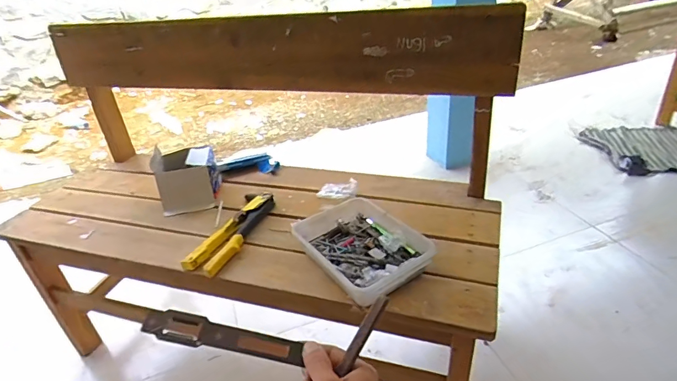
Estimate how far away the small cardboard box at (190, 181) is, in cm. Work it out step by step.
Opposite edges: (155, 180), (221, 180)
Physical span parallel to the image plane ≈ 15.8 cm
Span in the image = 221 - 155 = 66 px
Focal length ≈ 410 px
Distance = focal length · physical span / span in the image = 410 · 15.8 / 66 = 98.2 cm
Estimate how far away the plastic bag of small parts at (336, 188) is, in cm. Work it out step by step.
Opposite edges: (316, 195), (357, 185)
Physical span parallel to the image plane ≈ 9.6 cm
Span in the image = √((357 - 316)² + (195 - 185)²) = 42 px
Distance = focal length · physical span / span in the image = 410 · 9.6 / 42 = 93.7 cm
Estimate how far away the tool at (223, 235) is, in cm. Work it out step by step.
Opposite edges: (269, 192), (192, 270)
Physical span parallel to the image plane ≈ 22.1 cm
Span in the image = √((269 - 192)² + (270 - 192)²) = 110 px
Distance = focal length · physical span / span in the image = 410 · 22.1 / 110 = 82.4 cm
